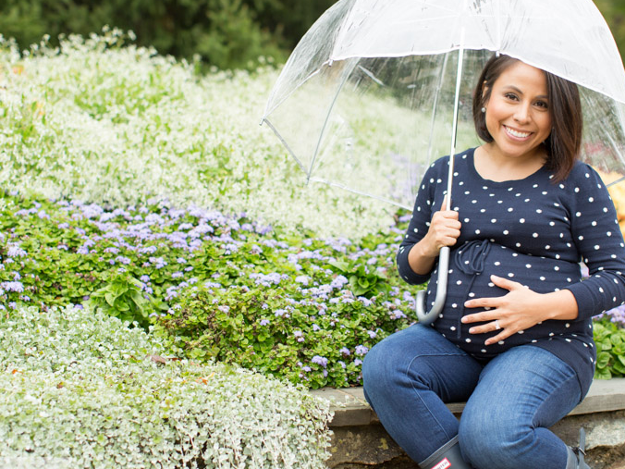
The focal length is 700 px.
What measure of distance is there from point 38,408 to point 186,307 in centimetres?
85

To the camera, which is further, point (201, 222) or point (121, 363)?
point (201, 222)

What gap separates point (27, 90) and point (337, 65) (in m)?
2.51

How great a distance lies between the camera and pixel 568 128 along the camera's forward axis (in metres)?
2.13

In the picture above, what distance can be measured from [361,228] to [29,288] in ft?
5.68

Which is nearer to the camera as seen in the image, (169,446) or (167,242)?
(169,446)

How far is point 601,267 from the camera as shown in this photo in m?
2.09

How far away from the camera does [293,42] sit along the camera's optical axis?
890cm

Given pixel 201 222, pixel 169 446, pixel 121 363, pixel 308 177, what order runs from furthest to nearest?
pixel 201 222, pixel 308 177, pixel 121 363, pixel 169 446

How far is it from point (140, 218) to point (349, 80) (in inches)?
48.0

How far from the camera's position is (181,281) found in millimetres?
2991

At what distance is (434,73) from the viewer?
278cm

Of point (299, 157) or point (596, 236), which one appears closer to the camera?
point (596, 236)

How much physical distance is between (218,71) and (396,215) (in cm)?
406

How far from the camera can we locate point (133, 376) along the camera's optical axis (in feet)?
7.08

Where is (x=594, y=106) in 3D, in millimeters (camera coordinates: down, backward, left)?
(-446, -2452, -988)

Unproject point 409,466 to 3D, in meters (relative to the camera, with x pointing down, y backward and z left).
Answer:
(0.78, -2.35, -0.32)

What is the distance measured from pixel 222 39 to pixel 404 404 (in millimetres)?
6237

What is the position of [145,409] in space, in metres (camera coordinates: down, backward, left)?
(0.48, -1.92, 0.46)

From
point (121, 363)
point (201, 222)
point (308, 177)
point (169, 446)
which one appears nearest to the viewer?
point (169, 446)

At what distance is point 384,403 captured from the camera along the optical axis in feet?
6.72

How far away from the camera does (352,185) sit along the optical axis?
2.95 meters

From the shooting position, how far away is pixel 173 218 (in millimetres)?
3370
